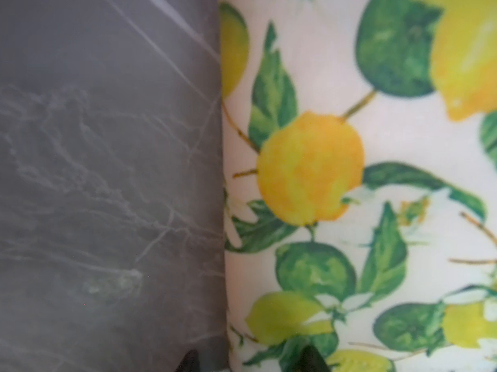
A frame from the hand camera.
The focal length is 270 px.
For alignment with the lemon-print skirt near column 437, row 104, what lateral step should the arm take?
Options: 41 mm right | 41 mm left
41 mm right
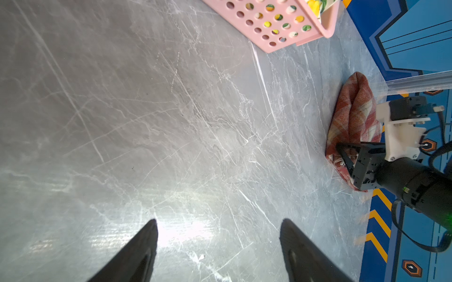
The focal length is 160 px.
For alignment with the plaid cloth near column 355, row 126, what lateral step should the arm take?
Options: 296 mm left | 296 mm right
296 mm right
